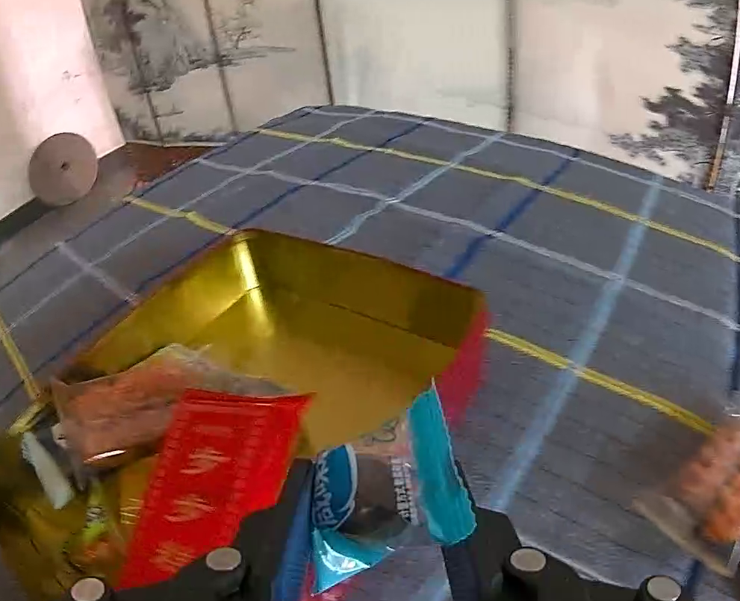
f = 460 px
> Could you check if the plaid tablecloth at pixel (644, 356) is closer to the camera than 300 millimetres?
Yes
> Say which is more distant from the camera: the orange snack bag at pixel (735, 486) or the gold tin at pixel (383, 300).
The gold tin
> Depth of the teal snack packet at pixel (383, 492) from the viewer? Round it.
~9 centimetres
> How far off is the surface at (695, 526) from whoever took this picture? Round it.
~14 centimetres
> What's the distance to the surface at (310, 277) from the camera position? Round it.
~29 centimetres
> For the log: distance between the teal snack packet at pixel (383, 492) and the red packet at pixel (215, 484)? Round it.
~8 centimetres
